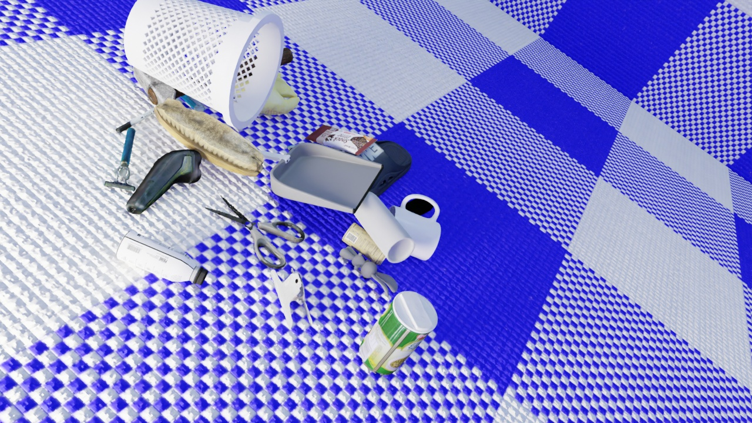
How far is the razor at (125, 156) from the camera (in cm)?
84.0
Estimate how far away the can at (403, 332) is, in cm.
76.1
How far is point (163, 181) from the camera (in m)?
0.80
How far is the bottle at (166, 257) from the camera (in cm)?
72.4
